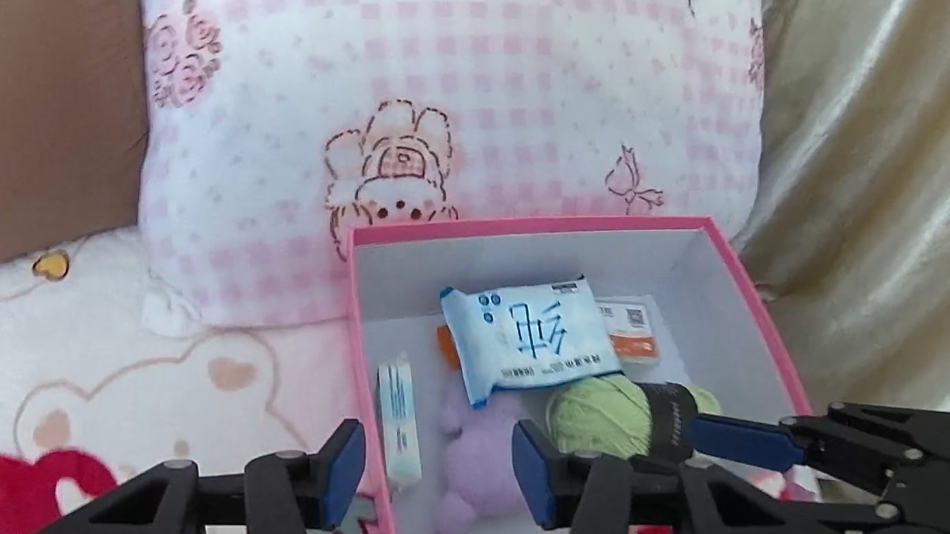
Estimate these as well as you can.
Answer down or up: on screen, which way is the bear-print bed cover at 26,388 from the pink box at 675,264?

down

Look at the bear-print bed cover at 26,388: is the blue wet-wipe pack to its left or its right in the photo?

right

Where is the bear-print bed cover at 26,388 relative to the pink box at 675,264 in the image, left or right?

left

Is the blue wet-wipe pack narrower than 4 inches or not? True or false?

true

